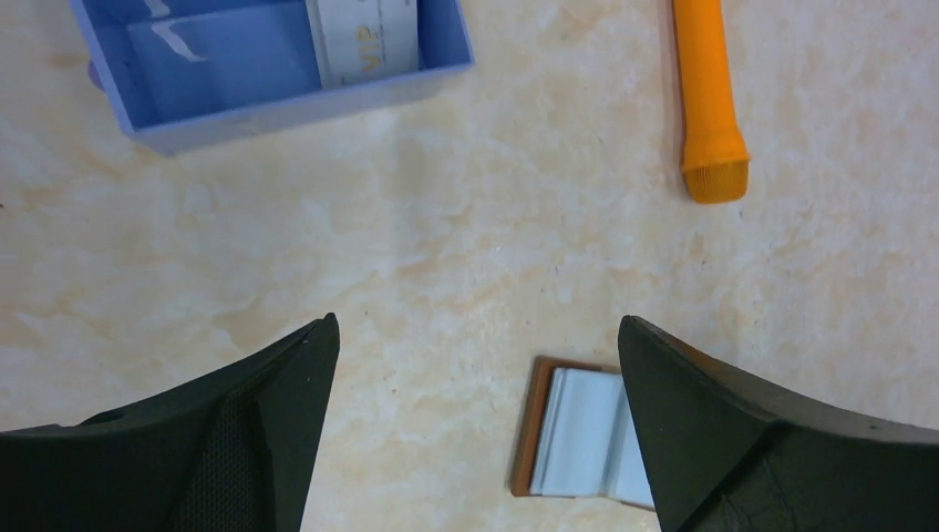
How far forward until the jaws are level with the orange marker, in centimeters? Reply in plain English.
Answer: Close to 20.7 cm.
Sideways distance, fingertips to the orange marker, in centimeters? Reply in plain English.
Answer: 17.9 cm right, more or less.
